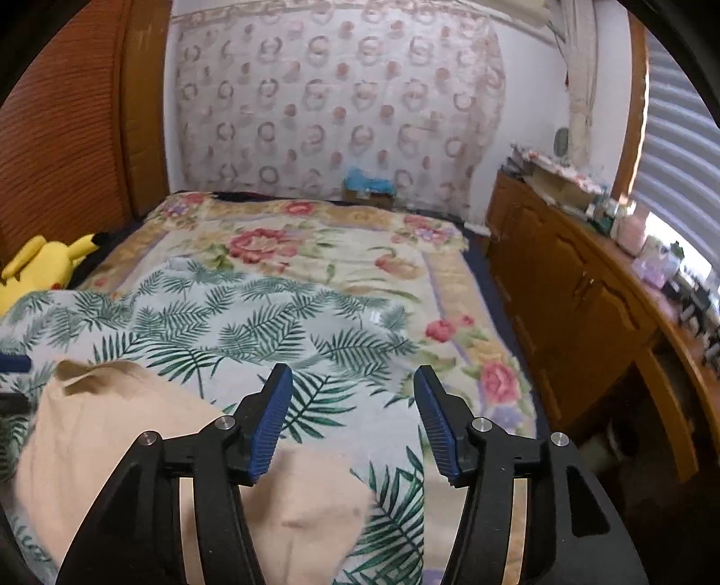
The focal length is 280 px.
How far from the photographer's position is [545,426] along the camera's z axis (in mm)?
459

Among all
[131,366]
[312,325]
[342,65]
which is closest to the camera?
[131,366]

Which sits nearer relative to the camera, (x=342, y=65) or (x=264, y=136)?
(x=342, y=65)

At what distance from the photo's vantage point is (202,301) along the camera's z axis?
1.704 ft

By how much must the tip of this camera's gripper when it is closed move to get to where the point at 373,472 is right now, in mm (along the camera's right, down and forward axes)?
(13, 79, 29)

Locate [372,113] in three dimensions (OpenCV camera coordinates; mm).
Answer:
(125, -1155, 1451)

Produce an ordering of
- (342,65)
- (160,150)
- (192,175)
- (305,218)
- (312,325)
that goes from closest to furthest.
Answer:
(312,325) → (305,218) → (342,65) → (160,150) → (192,175)

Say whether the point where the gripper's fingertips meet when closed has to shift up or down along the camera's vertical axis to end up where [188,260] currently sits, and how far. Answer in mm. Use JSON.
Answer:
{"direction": "up", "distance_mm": 141}

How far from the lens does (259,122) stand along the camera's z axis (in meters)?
1.50

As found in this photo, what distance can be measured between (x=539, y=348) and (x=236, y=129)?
87.61 inches

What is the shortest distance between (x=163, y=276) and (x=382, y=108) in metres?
1.56

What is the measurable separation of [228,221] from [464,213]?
4.932 ft

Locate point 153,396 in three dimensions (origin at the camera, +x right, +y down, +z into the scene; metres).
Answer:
(-0.164, 0.081, 0.173)

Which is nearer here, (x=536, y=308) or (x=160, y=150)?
(x=536, y=308)

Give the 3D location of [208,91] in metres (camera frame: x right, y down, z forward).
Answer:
(-0.994, -1.426, 1.317)

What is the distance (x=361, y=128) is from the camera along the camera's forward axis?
1521 millimetres

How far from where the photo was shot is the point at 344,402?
19.9 centimetres

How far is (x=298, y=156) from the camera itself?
1646 mm

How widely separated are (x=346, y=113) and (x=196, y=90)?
3.652ft

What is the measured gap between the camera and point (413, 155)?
1578mm

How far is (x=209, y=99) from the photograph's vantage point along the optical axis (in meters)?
1.36

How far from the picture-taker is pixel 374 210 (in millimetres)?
1167

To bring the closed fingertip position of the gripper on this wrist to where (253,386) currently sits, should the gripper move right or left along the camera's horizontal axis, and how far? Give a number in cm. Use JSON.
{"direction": "left", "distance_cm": 7.9}

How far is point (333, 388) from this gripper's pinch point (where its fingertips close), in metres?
0.09

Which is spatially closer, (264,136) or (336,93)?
(336,93)

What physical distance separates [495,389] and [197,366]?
1.847ft

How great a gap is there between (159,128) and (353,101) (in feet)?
4.60
